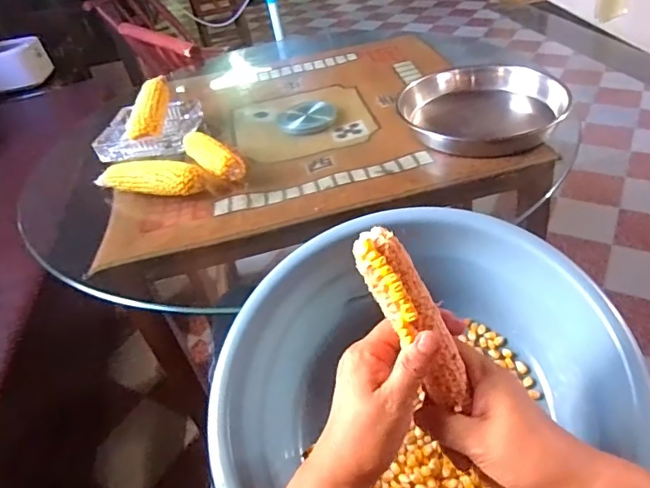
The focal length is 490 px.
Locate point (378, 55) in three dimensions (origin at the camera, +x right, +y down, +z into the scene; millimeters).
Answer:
(127, -438, 1101)

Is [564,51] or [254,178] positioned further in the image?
[564,51]

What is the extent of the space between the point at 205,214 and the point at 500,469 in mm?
534

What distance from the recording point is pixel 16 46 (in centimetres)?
174.1

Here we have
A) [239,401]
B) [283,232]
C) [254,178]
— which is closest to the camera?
[239,401]

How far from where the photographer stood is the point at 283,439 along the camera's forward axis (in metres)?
0.49

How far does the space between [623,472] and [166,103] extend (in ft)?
2.86

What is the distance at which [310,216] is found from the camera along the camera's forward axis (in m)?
0.69

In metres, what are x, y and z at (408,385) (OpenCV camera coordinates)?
(0.056, 0.091, 0.329)

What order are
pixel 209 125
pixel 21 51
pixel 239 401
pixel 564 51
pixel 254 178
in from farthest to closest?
pixel 564 51 → pixel 21 51 → pixel 209 125 → pixel 254 178 → pixel 239 401

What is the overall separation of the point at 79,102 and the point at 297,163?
1213 millimetres

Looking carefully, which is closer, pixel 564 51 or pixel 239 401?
pixel 239 401

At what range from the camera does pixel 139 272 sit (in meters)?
0.68

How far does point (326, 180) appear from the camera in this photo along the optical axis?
74.6 centimetres

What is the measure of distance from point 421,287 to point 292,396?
22.8 centimetres

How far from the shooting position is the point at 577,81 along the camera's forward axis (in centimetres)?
220.5

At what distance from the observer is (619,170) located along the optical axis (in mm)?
1614

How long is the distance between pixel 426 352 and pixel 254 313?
0.20m

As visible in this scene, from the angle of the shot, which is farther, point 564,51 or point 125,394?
point 564,51

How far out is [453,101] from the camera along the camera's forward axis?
83.5 cm

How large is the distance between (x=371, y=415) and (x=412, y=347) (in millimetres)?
50

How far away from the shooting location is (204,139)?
2.643 feet

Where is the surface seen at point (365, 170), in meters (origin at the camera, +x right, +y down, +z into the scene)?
(0.065, -0.116, 0.752)
